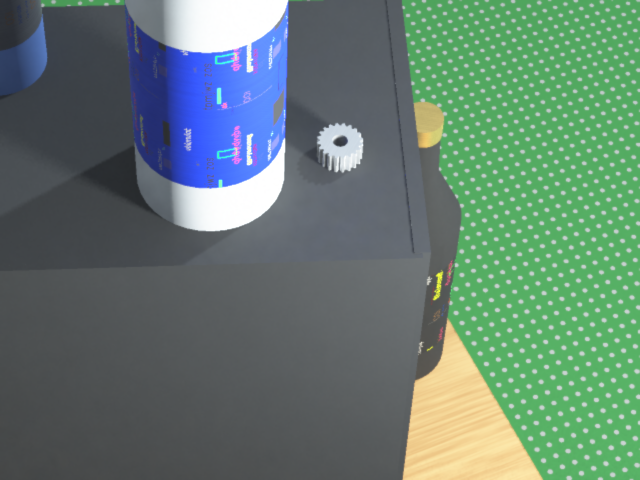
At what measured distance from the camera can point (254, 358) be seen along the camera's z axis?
1240mm

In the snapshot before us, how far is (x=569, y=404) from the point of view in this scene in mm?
2780

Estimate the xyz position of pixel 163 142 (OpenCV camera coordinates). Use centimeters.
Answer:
(-8.7, -5.4, 111.9)

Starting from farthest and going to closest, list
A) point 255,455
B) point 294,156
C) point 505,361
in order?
point 505,361 → point 255,455 → point 294,156

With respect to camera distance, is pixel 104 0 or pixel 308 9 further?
pixel 104 0

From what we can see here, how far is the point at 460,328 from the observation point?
2.851 metres

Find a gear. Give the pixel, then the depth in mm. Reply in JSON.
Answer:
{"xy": [339, 147], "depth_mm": 1196}

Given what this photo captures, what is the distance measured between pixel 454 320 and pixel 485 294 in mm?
66

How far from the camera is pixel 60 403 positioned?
126.8cm

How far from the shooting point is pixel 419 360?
1.669m

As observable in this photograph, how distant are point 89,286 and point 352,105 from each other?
0.201m

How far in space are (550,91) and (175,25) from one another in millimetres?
2137

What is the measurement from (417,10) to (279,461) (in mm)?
1957

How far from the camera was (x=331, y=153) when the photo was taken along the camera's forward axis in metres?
1.193

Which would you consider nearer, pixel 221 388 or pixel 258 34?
pixel 258 34

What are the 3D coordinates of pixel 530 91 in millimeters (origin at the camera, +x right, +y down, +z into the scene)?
(328, -232, 3124)

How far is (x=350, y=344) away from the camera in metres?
1.234

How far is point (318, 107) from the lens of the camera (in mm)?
1232
